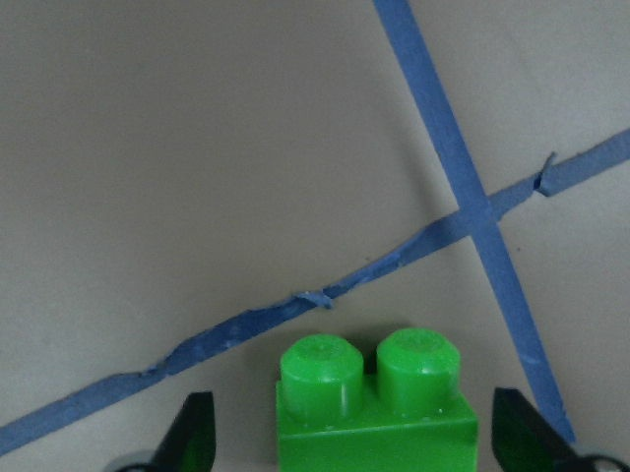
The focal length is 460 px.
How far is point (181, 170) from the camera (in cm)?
14.8
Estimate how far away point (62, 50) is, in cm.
13.6
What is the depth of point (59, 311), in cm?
15.6
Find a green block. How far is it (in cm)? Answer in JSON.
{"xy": [404, 418], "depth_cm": 14.3}
